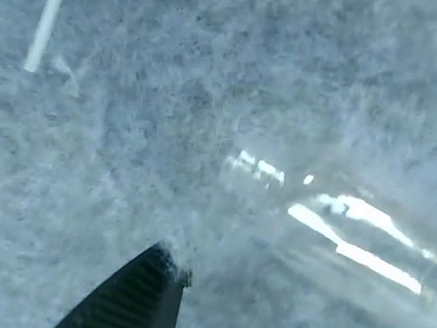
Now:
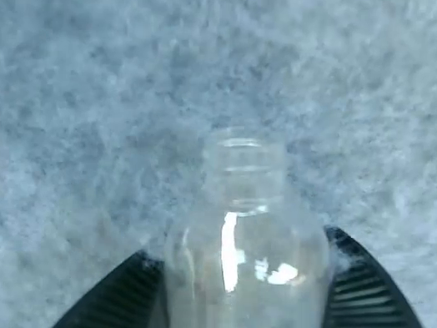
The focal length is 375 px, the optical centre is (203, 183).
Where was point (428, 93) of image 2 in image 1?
out of view
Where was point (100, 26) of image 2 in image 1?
out of view
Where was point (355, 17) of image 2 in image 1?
out of view
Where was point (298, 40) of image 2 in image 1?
out of view
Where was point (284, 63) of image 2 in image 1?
out of view
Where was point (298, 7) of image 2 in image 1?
out of view
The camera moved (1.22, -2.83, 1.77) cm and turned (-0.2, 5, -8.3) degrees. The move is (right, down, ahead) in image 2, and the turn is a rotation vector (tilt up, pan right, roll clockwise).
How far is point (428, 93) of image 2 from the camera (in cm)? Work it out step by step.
In image 1: out of view, so can't triangulate
Estimated depth ≈ 9.1 cm
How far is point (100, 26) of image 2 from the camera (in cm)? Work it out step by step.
In image 1: out of view, so can't triangulate
Estimated depth ≈ 9.2 cm
